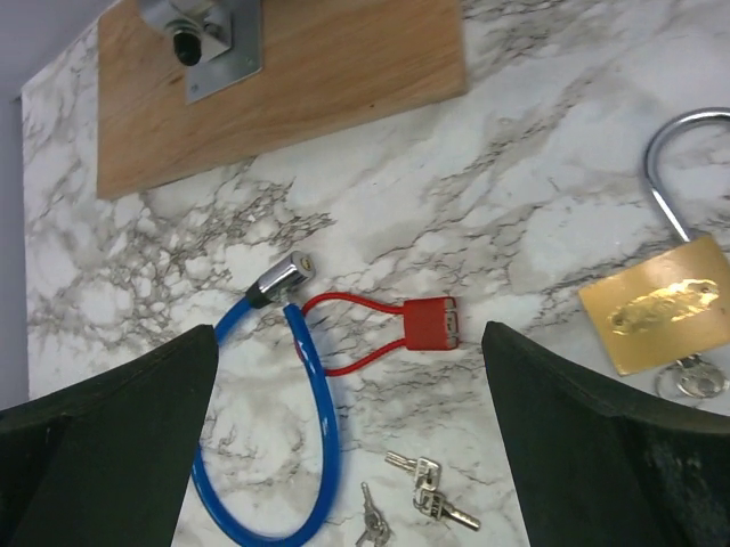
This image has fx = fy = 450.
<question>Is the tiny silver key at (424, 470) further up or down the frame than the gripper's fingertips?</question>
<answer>The tiny silver key at (424, 470) is further down in the frame.</answer>
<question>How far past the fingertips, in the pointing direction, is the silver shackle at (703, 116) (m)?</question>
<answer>Around 0.125 m forward.</answer>
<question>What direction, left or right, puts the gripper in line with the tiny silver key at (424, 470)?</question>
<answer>Going by the photo, right.</answer>
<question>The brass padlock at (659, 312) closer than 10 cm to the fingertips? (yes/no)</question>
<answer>no</answer>
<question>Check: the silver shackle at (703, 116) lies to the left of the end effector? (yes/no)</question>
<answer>no</answer>
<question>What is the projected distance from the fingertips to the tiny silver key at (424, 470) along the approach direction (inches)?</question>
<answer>Close to 0.5 in.</answer>
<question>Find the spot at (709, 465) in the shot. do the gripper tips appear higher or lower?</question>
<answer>The gripper tips are higher in the shot.</answer>
